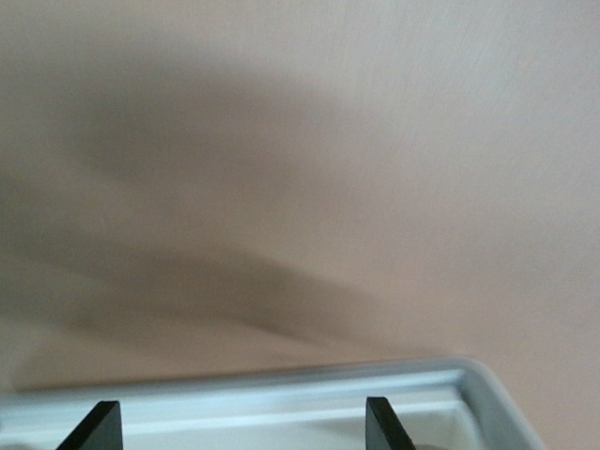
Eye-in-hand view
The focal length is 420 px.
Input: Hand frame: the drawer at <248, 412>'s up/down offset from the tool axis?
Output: 2.9 cm down
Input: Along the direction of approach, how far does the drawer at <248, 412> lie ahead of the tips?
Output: 5.6 cm
